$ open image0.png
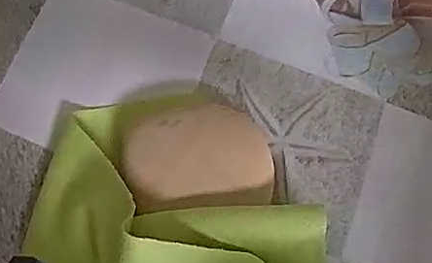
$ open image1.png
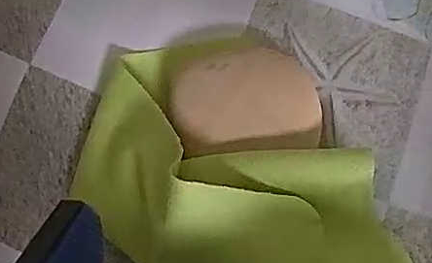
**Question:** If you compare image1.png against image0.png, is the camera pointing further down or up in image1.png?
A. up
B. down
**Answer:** B.

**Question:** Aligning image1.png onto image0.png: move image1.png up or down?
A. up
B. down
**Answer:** B.

